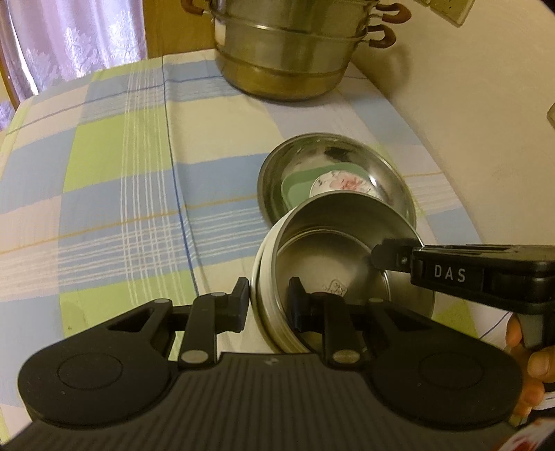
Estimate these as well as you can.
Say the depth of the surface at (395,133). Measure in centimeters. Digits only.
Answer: 44.9
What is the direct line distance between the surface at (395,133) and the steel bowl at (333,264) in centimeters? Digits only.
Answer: 38.2
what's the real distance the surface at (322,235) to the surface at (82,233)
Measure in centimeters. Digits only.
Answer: 29.3
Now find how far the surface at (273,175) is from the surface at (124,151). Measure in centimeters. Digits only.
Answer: 23.3
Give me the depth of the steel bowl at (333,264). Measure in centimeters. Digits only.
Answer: 19.4
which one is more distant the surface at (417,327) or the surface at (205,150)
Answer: surface at (205,150)
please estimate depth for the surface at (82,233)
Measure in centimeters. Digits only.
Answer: 27.1
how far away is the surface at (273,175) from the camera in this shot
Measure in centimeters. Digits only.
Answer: 32.1
